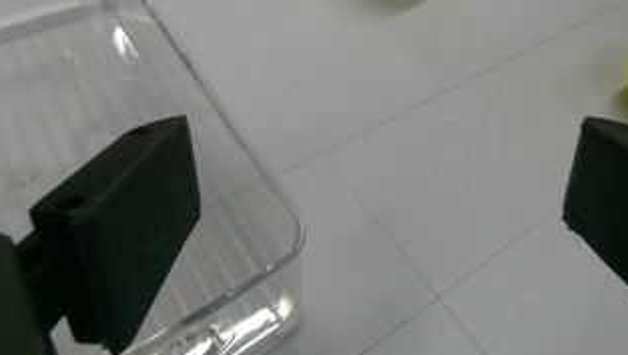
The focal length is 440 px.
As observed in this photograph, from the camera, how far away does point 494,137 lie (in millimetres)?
235

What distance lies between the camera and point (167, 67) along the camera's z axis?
0.260 meters

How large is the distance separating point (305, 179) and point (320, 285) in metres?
0.055

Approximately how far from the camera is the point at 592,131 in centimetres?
8.3

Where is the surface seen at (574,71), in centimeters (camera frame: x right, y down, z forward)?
(17.0, -6.9, 26.7)

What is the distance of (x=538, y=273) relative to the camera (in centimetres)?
19.1

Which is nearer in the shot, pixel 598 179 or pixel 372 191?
pixel 598 179

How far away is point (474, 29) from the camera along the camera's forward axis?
28.7 centimetres

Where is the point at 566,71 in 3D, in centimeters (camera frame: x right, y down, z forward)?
(16.4, -6.9, 26.7)

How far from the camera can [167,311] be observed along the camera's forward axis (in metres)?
0.180

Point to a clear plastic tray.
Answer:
[21, 107]

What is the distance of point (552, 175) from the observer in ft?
0.727

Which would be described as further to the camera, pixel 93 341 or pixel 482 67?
pixel 482 67

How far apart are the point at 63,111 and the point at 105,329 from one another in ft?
0.671

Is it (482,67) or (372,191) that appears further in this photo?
(482,67)

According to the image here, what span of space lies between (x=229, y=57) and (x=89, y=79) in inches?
3.06

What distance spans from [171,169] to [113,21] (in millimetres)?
239

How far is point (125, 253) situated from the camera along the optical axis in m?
0.074
